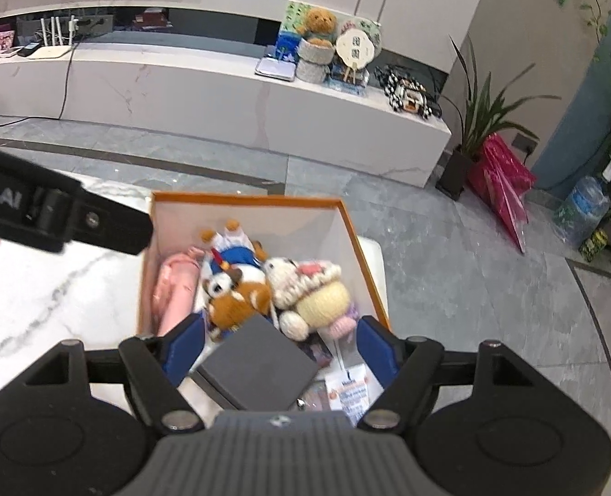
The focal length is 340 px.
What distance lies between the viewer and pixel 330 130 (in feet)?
4.165

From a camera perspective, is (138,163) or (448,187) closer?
(138,163)

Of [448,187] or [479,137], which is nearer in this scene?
[479,137]

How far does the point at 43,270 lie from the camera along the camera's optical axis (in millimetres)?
330

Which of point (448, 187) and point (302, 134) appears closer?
point (302, 134)

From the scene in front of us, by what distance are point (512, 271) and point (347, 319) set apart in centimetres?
123.9

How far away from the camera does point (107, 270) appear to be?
1.189 ft

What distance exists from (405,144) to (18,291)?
1.323 meters

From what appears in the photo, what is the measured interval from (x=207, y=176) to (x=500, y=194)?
47.79 inches

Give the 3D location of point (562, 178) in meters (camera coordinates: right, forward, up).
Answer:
(1.500, 1.550, 0.383)

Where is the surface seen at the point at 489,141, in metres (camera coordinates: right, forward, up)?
(0.859, 1.376, 0.481)

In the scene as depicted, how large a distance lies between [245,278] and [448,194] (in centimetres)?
138.7

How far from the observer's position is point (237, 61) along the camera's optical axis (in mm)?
1217

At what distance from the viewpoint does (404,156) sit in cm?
133.2

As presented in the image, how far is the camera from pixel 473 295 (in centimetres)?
108.6

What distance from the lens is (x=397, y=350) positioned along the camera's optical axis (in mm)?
100

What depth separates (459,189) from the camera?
1425 mm

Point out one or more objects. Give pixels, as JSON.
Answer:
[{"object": "orange-walled container", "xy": [348, 231]}]
